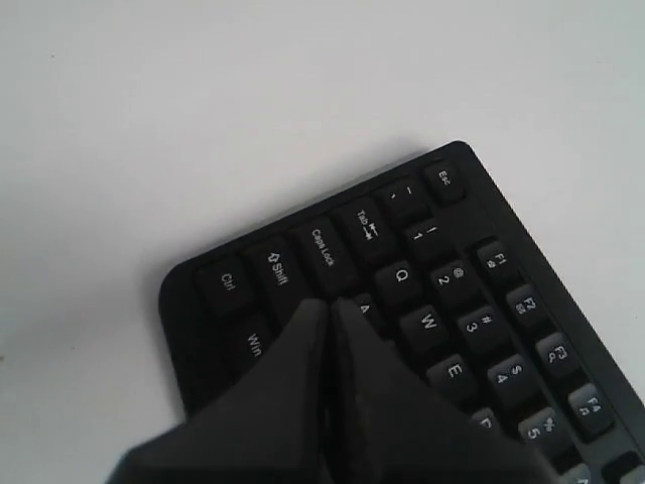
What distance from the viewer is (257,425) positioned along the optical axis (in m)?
0.063

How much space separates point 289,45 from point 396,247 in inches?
4.75

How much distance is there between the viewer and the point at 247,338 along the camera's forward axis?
0.575 ft

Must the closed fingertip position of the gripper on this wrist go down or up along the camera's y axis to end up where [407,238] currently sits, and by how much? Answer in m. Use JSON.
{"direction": "up", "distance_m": 0.028}

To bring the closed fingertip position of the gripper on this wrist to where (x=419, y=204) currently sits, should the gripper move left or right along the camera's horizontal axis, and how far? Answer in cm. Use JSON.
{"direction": "right", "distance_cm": 3.7}

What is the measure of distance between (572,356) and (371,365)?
12.4 cm

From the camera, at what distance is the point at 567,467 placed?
0.533 feet

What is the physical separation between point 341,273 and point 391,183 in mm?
44

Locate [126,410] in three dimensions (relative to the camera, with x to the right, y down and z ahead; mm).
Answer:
(-71, 68, 181)

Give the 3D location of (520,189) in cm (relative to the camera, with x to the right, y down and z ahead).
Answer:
(8.9, -1.5, 22.5)

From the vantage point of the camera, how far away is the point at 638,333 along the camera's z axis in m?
0.204

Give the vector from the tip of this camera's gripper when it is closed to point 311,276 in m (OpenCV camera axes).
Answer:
(-0.005, -0.014, 0.064)

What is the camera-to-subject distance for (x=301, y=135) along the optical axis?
0.228m

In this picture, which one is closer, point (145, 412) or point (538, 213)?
point (145, 412)

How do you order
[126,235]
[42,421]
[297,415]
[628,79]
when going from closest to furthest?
[297,415], [42,421], [126,235], [628,79]

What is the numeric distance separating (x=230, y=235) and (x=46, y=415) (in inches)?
3.63

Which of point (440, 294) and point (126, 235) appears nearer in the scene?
point (440, 294)

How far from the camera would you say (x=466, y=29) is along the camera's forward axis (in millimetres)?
257

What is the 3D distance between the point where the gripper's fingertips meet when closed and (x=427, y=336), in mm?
67

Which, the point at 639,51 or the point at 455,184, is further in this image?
the point at 639,51

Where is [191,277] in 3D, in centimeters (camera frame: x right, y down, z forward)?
(-4.8, 2.1, 18.6)

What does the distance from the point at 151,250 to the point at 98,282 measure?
0.023m

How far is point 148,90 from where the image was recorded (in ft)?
0.761

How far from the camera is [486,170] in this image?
0.206 metres

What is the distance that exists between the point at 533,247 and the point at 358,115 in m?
0.097

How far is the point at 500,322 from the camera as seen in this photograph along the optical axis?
179 mm

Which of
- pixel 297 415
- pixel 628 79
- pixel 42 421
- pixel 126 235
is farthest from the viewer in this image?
pixel 628 79
